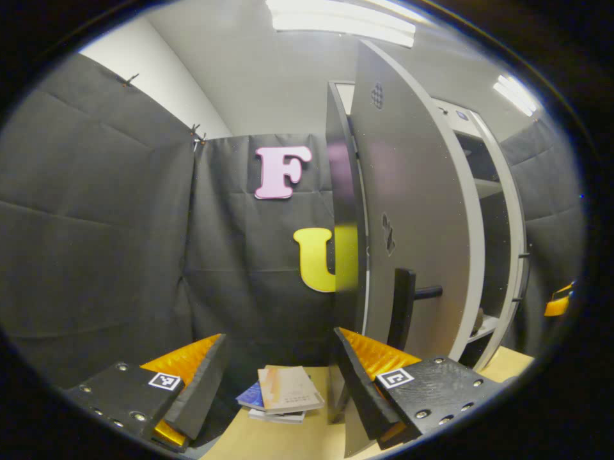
Estimate the true distance between the point at column 191, row 351 and the point at column 147, row 322.
1) 71.4 cm
2) 121.8 cm
3) 207.6 cm
1

Estimate the true distance between the point at column 188, row 149 and the point at column 316, row 119.
1) 93.4 cm
2) 180.6 cm
2

Estimate the true distance between the point at column 302, row 85 and the point at column 362, row 208.
1) 113.3 cm
2) 201.2 cm
2

The point at column 316, row 119 is how far from the camera?
1) 105.5 cm
2) 216.5 cm
3) 444.6 cm
2

What's the range from the camera to the point at column 302, row 85?
1) 622.4 cm
2) 313.4 cm
3) 157.8 cm
3

Which lies at the greater depth: the point at column 147, row 322 or the point at column 188, row 149?
1) the point at column 147, row 322
2) the point at column 188, row 149
2

depth of the point at column 191, row 351
1) 4.6 cm
2) 9.2 cm
2

